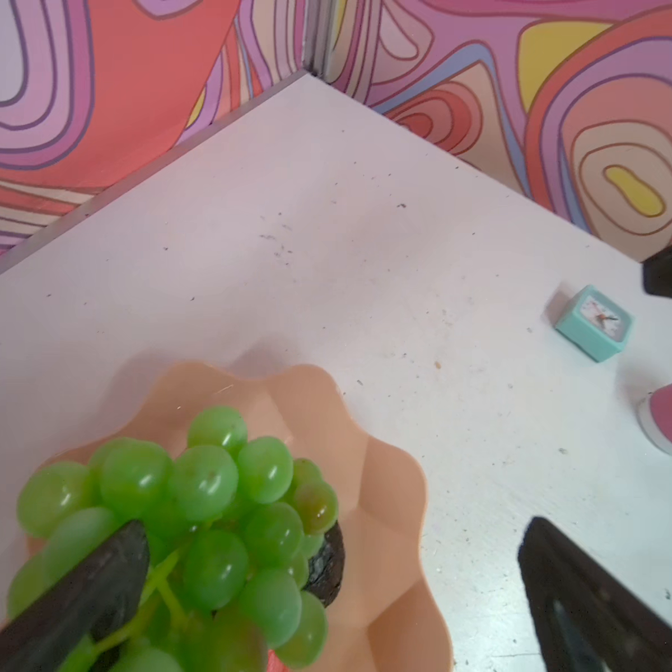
What two moves in the plane perpendicular to the gripper's axis would put the TCP in line with the bowl at (386, 621)?
(1) left: 0.04 m and up: 0.18 m
(2) right: 0.04 m and up: 0.18 m
(3) right: 0.04 m and down: 0.18 m
(4) left: 0.04 m and down: 0.18 m
=> 3
how much further forward from the fingertips to the bowl at (386, 621)
(1) 0.08 m
(2) 0.04 m
=> 1
